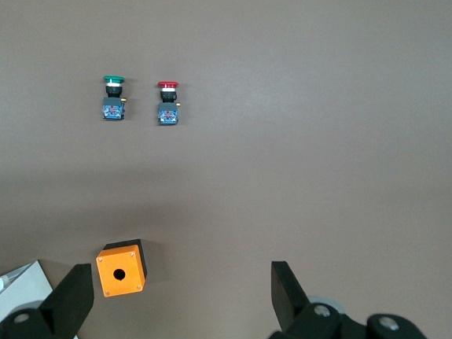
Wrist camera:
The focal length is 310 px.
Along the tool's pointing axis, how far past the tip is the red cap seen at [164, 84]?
0.410 m ahead.

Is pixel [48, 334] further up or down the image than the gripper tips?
In the image, pixel [48, 334] appears further down.

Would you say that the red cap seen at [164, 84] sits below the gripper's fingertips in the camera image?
No.

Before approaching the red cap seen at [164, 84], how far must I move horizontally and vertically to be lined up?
It needs 0.054 m left and 0.145 m up.

